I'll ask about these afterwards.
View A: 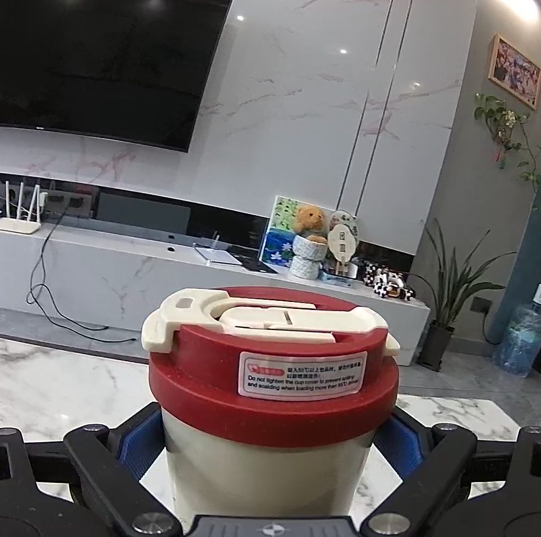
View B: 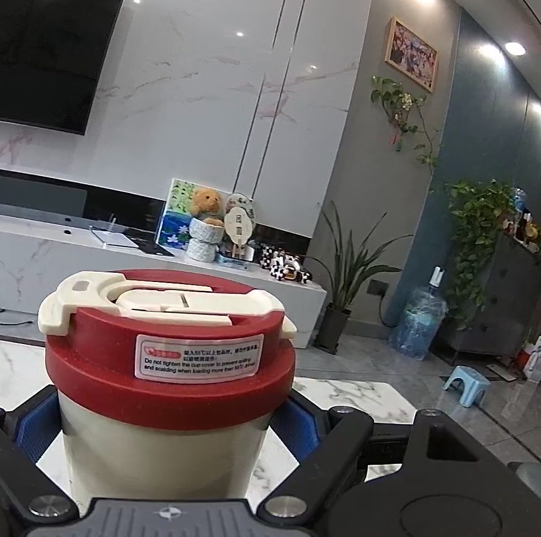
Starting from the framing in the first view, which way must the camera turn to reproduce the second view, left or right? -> right
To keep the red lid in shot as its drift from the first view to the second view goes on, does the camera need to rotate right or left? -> left
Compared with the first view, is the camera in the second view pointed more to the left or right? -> right
